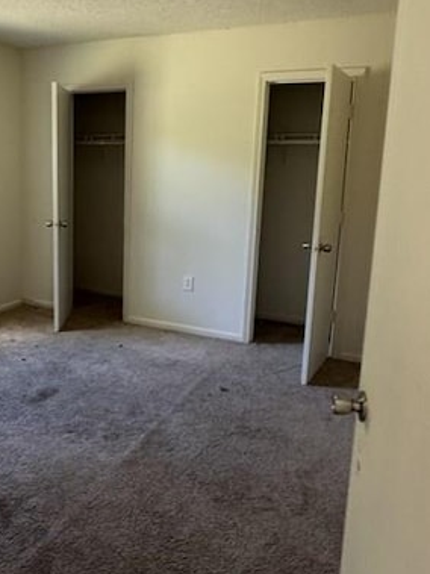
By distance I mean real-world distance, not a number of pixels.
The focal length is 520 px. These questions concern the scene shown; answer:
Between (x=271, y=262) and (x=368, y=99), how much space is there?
1.66 m

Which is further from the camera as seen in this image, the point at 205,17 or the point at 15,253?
the point at 15,253

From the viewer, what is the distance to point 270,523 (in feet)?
7.61

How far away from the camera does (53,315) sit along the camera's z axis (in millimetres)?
4601

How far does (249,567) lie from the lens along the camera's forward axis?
208cm

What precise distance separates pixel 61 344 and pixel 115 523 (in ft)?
6.90

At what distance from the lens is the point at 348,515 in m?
1.39

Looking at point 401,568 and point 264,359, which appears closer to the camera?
point 401,568

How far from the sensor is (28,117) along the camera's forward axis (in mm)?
4597

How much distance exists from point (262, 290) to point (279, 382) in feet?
4.69

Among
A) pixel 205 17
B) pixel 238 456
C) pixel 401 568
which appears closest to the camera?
pixel 401 568

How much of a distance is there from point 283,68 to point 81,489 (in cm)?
316

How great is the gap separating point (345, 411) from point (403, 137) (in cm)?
59

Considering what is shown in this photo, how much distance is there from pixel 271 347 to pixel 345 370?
58cm

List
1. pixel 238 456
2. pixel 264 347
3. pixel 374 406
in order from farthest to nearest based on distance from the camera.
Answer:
1. pixel 264 347
2. pixel 238 456
3. pixel 374 406

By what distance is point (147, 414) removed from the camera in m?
3.12

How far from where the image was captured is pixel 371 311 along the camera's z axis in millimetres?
1254

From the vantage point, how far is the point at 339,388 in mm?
3670

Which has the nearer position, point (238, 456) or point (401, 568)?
point (401, 568)

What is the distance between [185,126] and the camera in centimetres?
419

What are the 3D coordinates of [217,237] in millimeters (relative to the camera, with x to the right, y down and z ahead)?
(-16, -427, 4306)

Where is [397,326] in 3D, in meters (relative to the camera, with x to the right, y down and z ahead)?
(0.32, 0.06, 1.02)

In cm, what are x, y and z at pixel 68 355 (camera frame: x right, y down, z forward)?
(-113, 50, 388)
